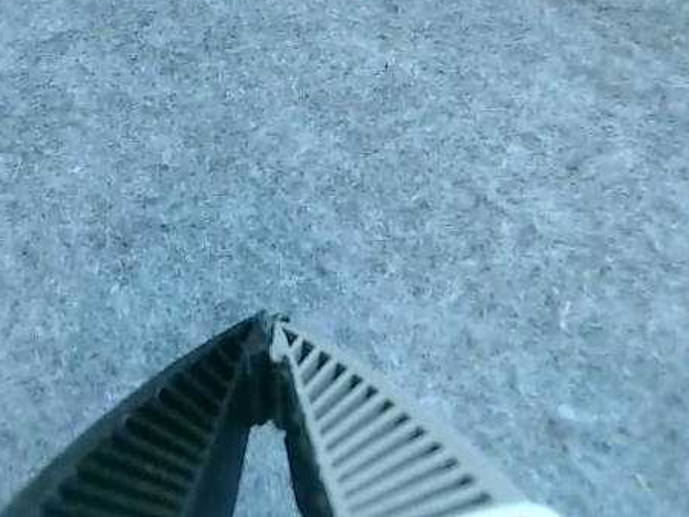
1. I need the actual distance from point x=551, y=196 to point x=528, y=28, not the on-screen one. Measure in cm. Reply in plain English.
Straight line: 5.1 centimeters.
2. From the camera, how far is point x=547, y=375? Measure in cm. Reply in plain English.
Somewhere near 15.9 centimeters.
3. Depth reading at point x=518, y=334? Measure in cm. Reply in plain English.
16.2 centimeters from the camera.
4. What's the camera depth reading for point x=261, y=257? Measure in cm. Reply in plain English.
Depth: 16.9 centimeters.
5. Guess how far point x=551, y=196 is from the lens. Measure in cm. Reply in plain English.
About 17.4 centimeters from the camera.
